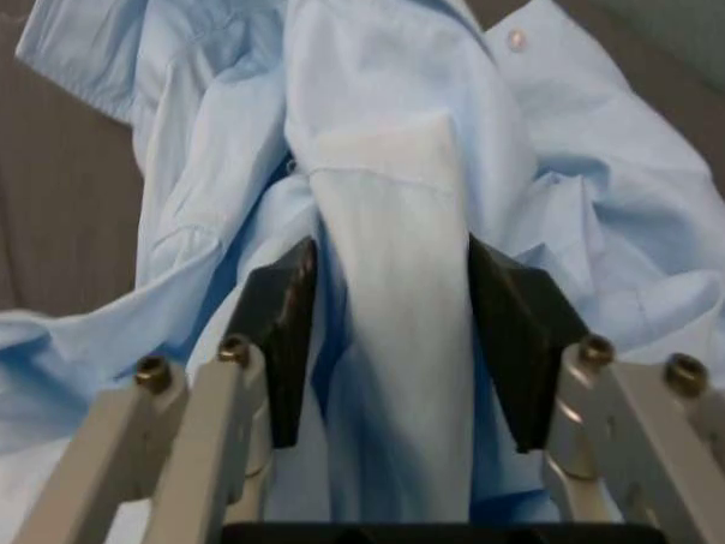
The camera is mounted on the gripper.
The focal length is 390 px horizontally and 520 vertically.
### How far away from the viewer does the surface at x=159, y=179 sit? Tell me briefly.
Depth: 0.190 meters.

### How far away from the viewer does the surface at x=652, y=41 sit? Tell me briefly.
Depth: 0.336 meters.

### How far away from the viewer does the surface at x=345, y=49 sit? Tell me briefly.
Depth: 0.169 meters.

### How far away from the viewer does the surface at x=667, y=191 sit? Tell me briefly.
Depth: 0.177 meters.

